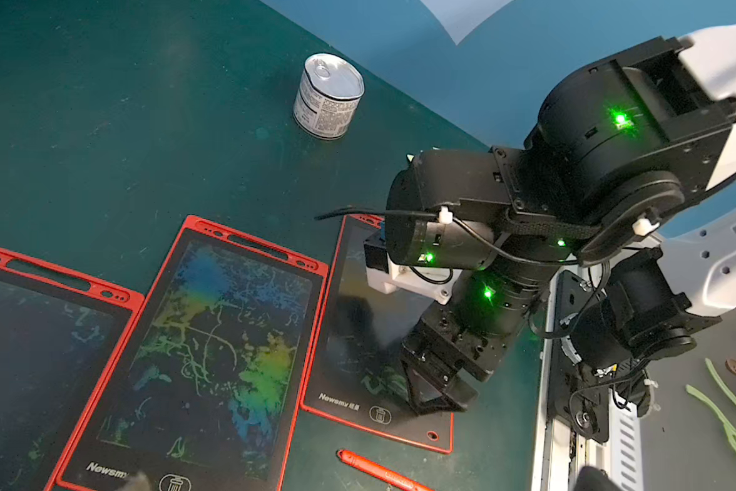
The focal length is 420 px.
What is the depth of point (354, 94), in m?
0.49
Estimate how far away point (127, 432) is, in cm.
29.3
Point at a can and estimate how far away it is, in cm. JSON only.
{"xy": [326, 99], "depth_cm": 47.7}
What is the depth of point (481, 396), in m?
0.41
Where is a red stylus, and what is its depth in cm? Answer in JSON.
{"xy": [363, 465], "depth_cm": 33.8}
